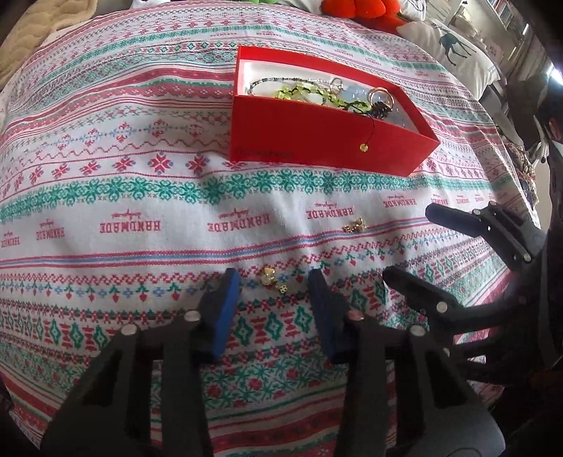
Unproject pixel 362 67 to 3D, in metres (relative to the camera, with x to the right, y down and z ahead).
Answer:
(0.162, -0.277, 0.292)

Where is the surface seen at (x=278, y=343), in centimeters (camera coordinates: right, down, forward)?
(0.3, 6.8, 10.8)

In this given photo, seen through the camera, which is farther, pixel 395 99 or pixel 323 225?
pixel 395 99

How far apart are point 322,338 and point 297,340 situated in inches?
1.51

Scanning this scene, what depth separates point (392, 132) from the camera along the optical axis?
0.13 metres

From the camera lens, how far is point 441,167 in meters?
0.22

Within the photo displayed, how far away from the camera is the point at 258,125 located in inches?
4.98

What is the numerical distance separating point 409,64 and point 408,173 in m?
0.38

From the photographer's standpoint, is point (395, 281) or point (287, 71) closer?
point (395, 281)

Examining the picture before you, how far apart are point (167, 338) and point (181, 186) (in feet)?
0.33

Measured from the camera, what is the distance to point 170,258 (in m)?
0.11

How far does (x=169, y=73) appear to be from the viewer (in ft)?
0.54

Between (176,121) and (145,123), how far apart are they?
26 mm

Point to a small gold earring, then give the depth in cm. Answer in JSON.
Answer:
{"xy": [268, 276], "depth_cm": 12.5}

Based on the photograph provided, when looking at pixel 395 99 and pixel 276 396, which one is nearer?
pixel 276 396

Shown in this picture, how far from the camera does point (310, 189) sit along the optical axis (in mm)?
153

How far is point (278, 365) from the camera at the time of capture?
0.10m

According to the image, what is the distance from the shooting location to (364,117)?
12.2 centimetres
